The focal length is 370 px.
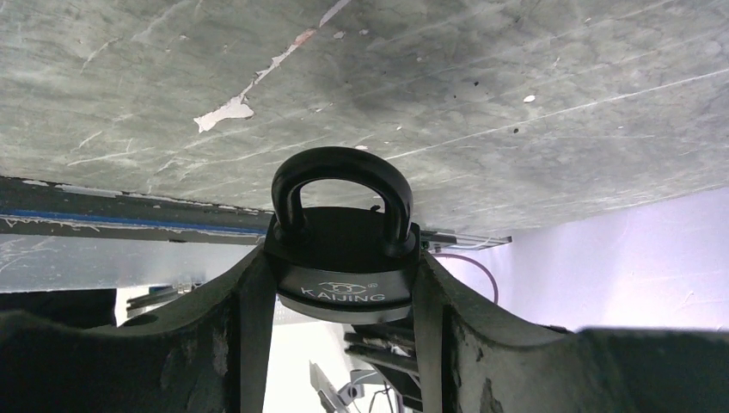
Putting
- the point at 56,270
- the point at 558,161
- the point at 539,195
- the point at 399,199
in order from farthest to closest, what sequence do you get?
1. the point at 56,270
2. the point at 539,195
3. the point at 558,161
4. the point at 399,199

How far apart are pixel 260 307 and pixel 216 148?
121 mm

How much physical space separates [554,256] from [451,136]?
550mm

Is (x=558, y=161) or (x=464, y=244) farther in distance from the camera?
(x=464, y=244)

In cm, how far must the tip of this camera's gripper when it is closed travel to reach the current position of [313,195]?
15.2

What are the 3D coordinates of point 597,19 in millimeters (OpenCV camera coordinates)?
(88, -72, 139)

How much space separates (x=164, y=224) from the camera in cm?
32.0

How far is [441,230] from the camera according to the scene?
52.6 centimetres

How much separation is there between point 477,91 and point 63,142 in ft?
0.662

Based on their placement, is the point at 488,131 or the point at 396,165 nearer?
the point at 488,131

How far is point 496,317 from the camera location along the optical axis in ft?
0.261

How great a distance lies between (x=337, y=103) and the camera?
0.174 meters

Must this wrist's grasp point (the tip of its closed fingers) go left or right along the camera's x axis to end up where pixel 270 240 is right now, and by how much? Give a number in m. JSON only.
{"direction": "left", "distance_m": 0.028}

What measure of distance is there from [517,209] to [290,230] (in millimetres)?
389

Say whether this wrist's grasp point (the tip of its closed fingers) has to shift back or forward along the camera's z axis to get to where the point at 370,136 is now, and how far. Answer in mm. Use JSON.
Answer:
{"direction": "forward", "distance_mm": 63}

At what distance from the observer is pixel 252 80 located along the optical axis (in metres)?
0.150

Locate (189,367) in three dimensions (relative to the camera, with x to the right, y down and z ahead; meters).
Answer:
(-0.032, 0.029, 0.068)

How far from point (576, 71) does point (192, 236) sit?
13.49 inches

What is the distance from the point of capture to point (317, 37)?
0.131m

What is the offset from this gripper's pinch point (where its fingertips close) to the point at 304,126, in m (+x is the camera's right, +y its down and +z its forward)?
(-0.024, -0.060, 0.042)

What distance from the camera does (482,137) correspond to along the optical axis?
231 mm

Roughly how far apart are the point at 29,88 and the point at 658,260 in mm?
733

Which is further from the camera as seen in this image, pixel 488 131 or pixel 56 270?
pixel 56 270

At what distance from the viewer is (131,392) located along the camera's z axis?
56 millimetres

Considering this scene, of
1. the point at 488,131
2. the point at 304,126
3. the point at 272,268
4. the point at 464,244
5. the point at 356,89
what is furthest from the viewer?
the point at 464,244

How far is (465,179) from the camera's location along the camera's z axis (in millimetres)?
309

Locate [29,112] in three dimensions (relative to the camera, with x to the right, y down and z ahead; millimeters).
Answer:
(-138, -40, 152)
